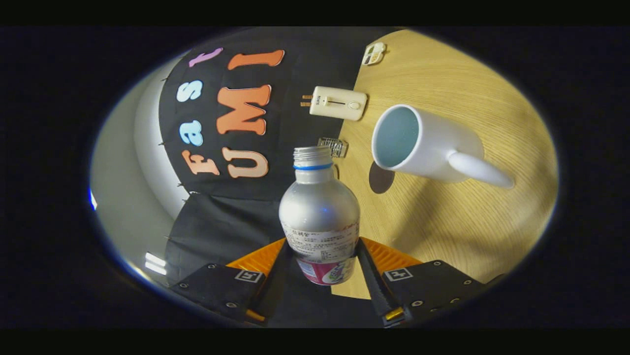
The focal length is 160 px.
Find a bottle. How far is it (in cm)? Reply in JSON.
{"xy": [320, 212], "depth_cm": 9.8}
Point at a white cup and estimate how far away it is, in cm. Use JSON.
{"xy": [425, 146], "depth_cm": 10.1}
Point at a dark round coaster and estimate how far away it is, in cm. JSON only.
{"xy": [381, 176], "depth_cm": 33.0}
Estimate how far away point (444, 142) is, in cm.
10.0
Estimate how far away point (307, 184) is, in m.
0.11
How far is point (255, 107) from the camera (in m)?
0.72
